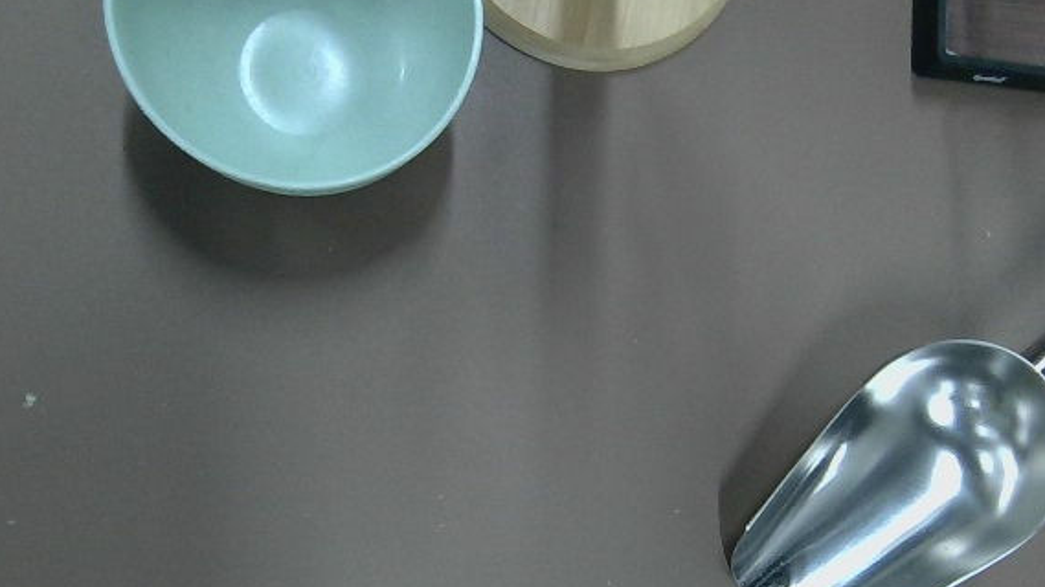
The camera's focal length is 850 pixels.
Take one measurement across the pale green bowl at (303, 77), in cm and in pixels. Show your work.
Actual size ≈ 12.2 cm
Edge pixels: (123, 78), (471, 78)
Apparent size = 471 − 123 = 348 px
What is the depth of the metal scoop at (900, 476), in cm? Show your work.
Actual size ≈ 9.3 cm
Edge pixels: (838, 414), (988, 564)
Apparent size = √((988 − 838)² + (564 − 414)²) = 212 px
Distance = focal length × actual size ÷ apparent size = 850 × 9.3 ÷ 212 = 37.3 cm
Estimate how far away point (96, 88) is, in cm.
34.9
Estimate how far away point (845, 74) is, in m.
0.398
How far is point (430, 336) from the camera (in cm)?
36.4
